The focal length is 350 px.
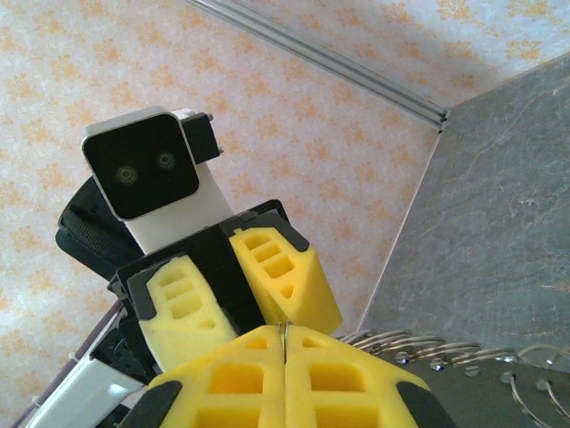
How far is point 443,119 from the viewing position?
79.7 centimetres

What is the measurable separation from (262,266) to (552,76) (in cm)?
56.1

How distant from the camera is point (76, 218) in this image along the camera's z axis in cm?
23.1

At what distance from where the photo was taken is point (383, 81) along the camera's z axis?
30.47 inches

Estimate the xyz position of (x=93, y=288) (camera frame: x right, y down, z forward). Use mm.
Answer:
(-420, 166, 742)

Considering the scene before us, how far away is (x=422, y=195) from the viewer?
70.0 cm

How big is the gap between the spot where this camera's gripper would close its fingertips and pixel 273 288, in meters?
0.029

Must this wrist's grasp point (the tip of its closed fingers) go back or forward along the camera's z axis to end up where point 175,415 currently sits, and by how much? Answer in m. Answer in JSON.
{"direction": "back", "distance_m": 0.039}

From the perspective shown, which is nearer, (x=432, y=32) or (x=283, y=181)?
(x=432, y=32)

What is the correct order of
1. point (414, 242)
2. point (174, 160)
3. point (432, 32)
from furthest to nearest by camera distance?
point (414, 242) > point (432, 32) > point (174, 160)

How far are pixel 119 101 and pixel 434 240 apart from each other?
2.246ft

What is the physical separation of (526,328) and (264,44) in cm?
70.4

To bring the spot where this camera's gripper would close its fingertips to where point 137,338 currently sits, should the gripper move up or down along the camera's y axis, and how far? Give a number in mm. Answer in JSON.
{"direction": "down", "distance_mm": 25}

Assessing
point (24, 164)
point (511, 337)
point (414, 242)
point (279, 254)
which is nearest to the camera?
point (279, 254)

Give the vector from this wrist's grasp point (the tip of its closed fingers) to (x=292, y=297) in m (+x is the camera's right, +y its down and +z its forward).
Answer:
(0.001, -0.006, 0.023)

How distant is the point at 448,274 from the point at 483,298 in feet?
0.283

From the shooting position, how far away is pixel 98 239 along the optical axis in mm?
234

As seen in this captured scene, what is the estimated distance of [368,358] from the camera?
0.235 feet

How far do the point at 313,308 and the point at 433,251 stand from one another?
526mm

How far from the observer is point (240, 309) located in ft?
0.530

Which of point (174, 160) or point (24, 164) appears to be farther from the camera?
point (24, 164)

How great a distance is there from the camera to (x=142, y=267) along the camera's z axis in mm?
159

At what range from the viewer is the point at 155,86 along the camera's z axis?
0.741 metres

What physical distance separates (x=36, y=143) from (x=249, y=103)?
0.452 m

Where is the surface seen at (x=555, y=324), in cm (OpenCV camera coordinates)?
(26.4, 11.2, 34.1)

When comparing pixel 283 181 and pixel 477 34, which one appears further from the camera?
pixel 283 181

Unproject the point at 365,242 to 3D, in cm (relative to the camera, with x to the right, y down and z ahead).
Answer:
(18.1, 7.3, 81.8)
